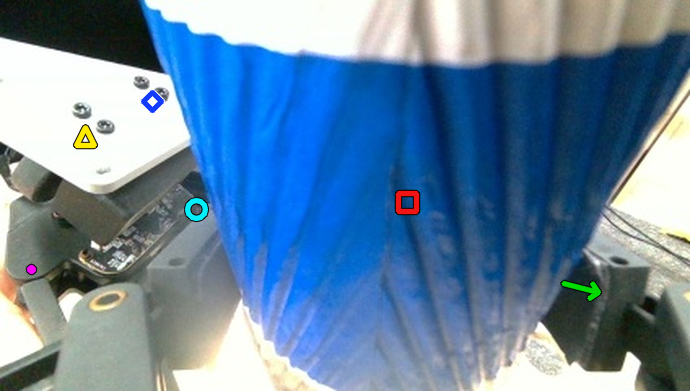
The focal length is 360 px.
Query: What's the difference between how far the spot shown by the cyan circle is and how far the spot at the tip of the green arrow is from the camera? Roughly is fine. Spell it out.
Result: Ninety millimetres
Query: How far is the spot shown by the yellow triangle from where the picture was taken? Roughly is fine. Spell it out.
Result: One hundred millimetres
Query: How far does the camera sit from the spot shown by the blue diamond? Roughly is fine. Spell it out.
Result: One hundred sixteen millimetres
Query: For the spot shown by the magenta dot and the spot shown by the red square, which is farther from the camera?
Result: The spot shown by the magenta dot
